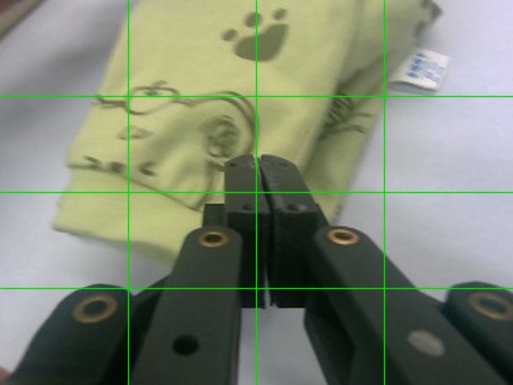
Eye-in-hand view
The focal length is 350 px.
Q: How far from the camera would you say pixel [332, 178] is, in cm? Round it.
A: 13 centimetres
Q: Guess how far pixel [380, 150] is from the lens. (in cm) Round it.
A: 14 centimetres
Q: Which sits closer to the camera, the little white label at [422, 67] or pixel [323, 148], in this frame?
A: pixel [323, 148]
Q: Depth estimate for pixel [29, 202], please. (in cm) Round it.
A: 17 centimetres
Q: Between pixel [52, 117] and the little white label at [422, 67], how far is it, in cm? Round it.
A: 20 centimetres
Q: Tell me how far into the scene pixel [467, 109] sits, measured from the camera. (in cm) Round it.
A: 14 centimetres
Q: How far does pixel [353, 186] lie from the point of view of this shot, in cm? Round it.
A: 13 centimetres
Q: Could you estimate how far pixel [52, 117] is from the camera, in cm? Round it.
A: 20 centimetres
